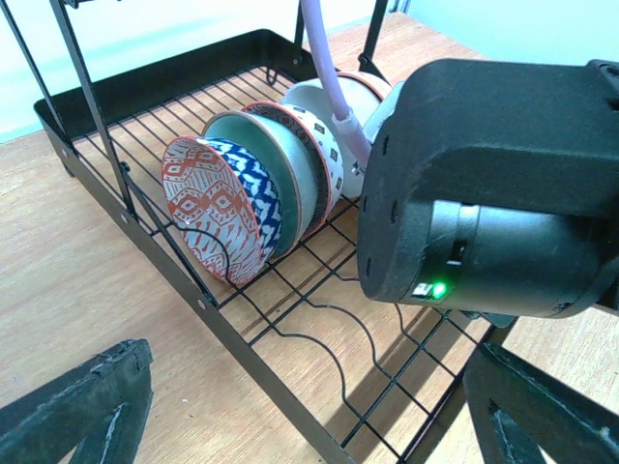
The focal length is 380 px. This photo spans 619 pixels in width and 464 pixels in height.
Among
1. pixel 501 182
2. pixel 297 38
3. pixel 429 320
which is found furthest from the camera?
pixel 297 38

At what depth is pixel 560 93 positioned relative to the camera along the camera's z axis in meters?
0.091

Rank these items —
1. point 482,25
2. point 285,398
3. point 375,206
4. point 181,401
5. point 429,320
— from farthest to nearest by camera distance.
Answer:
point 482,25
point 429,320
point 181,401
point 285,398
point 375,206

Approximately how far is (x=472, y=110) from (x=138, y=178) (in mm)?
361

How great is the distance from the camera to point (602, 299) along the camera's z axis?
10.0cm

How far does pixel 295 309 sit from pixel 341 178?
0.115m

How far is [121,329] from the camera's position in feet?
0.947

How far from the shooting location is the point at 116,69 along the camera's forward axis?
1.467 ft

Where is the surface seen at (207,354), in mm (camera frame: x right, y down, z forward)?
(-75, 95, 285)

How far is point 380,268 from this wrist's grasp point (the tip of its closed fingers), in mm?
33

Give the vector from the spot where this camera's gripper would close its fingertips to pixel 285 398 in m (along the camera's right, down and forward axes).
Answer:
(-0.014, 0.073, 0.143)

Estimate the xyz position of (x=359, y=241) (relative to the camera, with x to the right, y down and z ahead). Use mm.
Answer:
(19, 4, 139)

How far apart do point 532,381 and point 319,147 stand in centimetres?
22.3

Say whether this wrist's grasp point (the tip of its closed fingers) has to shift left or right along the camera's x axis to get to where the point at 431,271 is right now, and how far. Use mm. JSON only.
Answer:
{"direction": "right", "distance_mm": 31}

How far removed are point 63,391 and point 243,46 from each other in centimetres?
47.2

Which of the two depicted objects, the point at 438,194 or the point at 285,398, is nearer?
the point at 438,194

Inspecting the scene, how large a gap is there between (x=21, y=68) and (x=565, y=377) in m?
0.586

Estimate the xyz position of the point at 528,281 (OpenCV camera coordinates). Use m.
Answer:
(0.058, 0.014, 0.097)

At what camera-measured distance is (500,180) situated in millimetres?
83

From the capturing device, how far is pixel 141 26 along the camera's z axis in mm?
433

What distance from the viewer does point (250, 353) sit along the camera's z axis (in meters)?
0.241

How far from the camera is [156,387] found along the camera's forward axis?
267 mm

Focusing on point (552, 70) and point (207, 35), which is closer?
point (552, 70)

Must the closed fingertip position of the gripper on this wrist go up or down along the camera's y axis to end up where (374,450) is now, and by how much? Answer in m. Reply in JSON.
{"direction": "down", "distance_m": 0.119}

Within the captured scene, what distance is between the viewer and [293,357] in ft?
0.956

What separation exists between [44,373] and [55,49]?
32.6cm

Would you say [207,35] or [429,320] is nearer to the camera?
[429,320]
